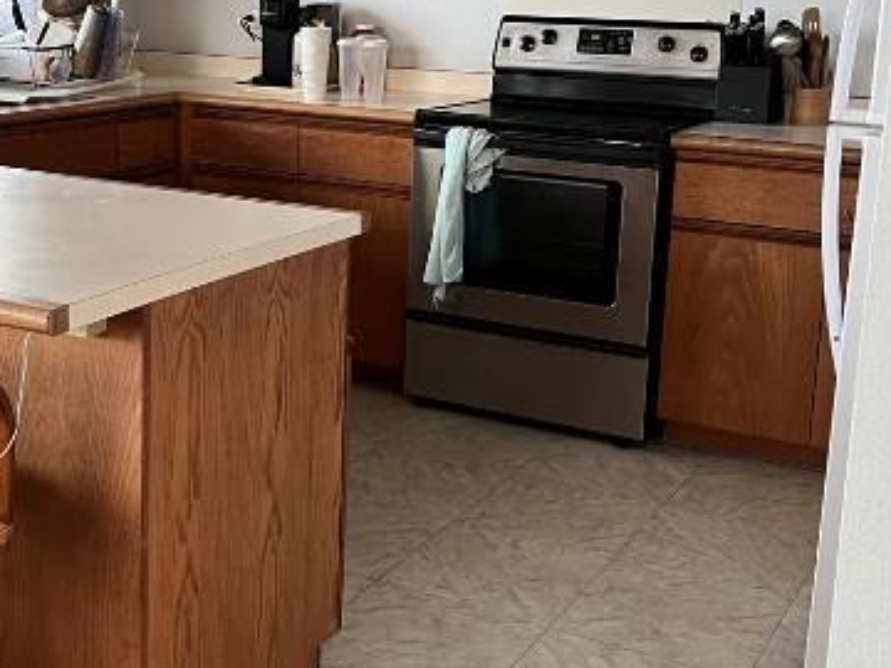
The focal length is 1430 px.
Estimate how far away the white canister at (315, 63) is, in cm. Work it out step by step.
Edges: (313, 25), (313, 102)
Real span ≈ 25.1 cm
Span in the image = 102 - 25 = 77 px
Distance = focal length · real span / span in the image = 1430 · 25.1 / 77 = 466.1 cm
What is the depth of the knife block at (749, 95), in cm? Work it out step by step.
Edges: (716, 91), (784, 91)
Real span ≈ 19.1 cm
Span in the image = 784 - 716 = 68 px
Distance = focal length · real span / span in the image = 1430 · 19.1 / 68 = 401.7 cm
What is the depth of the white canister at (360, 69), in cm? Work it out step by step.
Edges: (364, 24), (364, 104)
Real span ≈ 26.0 cm
Span in the image = 104 - 24 = 80 px
Distance = focal length · real span / span in the image = 1430 · 26.0 / 80 = 464.8 cm
